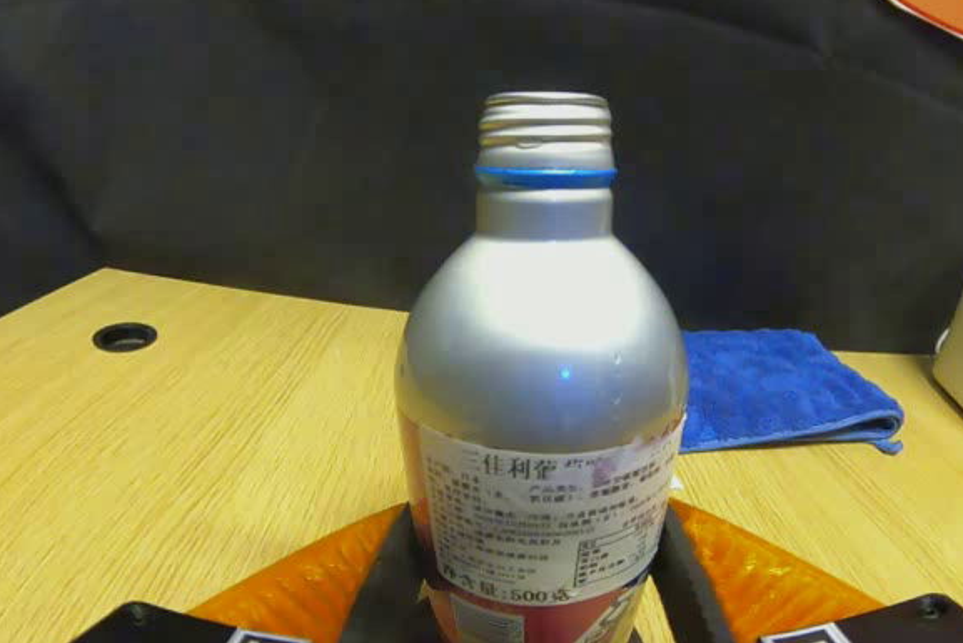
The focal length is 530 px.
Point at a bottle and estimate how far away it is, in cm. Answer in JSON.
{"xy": [539, 359], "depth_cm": 8.5}
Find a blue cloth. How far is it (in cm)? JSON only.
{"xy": [776, 393], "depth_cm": 34.6}
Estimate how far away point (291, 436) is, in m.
0.266
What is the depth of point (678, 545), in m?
0.109
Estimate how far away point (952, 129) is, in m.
0.379
